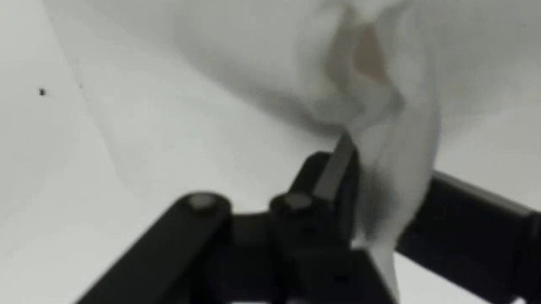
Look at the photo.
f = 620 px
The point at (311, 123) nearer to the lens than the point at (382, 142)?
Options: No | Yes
No

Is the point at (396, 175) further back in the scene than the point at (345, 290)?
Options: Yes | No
Yes

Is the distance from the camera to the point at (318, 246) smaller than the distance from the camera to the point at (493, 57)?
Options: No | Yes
Yes

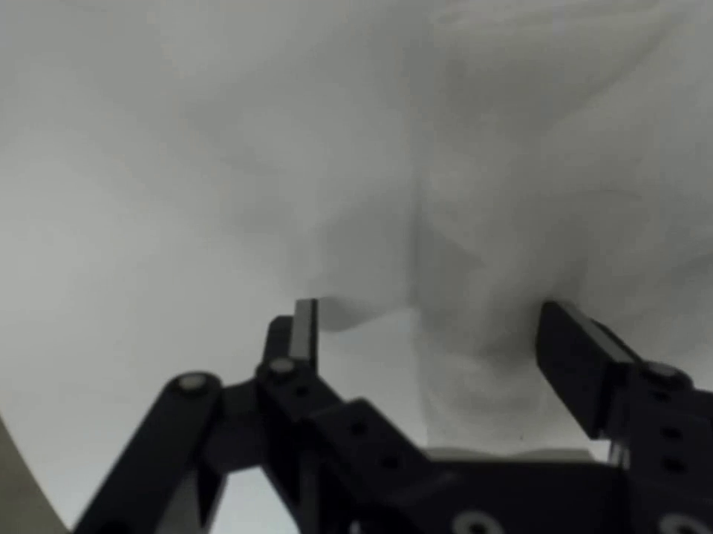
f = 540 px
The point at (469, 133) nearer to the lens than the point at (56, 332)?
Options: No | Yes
Yes

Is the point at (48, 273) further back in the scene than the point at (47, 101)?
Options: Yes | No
Yes

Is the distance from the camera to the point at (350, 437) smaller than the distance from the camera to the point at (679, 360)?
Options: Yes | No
Yes

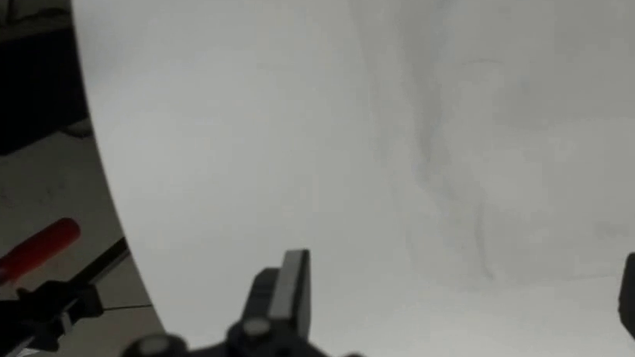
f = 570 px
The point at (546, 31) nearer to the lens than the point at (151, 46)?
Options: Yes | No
Yes

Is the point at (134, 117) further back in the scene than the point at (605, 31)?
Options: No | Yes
Yes

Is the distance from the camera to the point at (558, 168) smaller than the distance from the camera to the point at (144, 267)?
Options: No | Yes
Yes

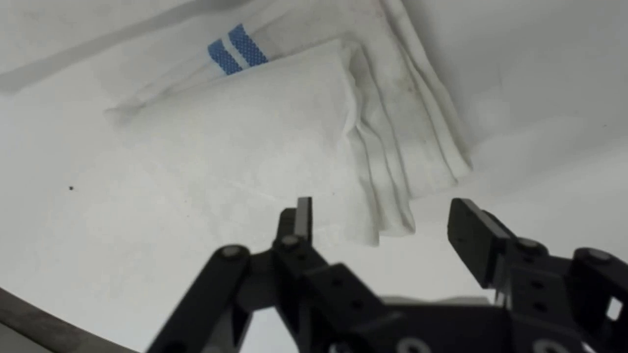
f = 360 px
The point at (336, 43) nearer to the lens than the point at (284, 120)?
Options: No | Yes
Yes

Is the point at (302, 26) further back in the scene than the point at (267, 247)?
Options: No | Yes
No

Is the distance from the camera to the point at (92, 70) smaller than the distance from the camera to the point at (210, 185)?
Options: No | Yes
Yes

